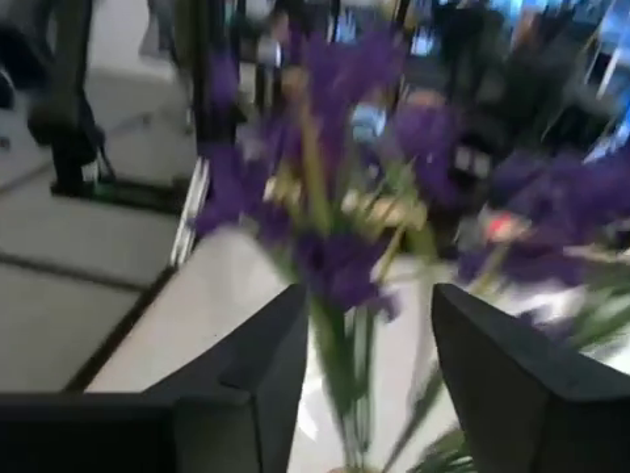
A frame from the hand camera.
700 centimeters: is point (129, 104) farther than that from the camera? No
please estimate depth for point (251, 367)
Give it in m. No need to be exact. ~0.06 meters
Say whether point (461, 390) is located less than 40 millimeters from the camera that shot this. No
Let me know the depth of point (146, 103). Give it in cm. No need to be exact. ~350 centimeters
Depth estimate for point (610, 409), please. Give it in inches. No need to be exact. ~2 inches
